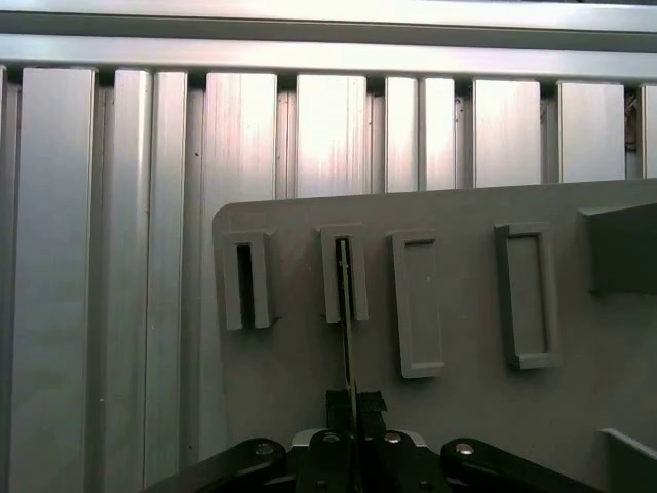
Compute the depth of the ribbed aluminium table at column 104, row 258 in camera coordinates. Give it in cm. 17.6 centimeters
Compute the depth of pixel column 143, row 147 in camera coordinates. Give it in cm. 17.8 centimeters
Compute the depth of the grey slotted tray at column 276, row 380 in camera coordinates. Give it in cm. 16.7 centimeters
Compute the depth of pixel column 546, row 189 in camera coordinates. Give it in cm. 17.5 centimeters
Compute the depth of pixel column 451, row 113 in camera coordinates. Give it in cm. 18.3 centimeters
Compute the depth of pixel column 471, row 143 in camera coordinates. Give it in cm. 18.4 centimeters
